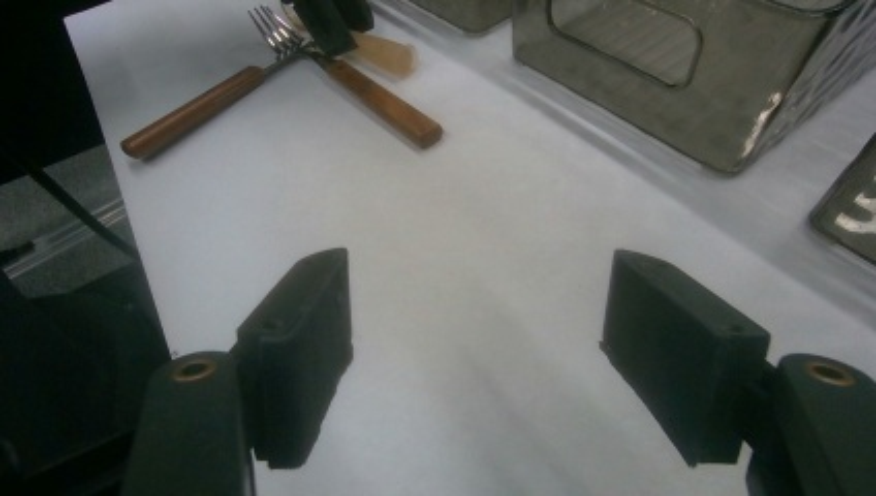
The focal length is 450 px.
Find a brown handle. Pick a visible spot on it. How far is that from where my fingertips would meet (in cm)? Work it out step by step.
Where the fingertips would meet: pixel (472, 274), depth ≈ 11.2 cm
Brown handle: pixel (155, 137), depth ≈ 27.2 cm
Forward = object depth - fingertip depth = 27.2 - 11.2 = 16.0 cm
Right of the fingertips ≈ -18.0 cm
Down from the fingertips ≈ -7.4 cm
Distance = sqrt(forward^2 + right^2 + down^2) = sqrt(16.0^2 + (-18.0)^2 + (-7.4)^2) = 25.2 cm
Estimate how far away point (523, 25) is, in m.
0.253
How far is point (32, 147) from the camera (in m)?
1.160
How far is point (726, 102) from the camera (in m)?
0.180
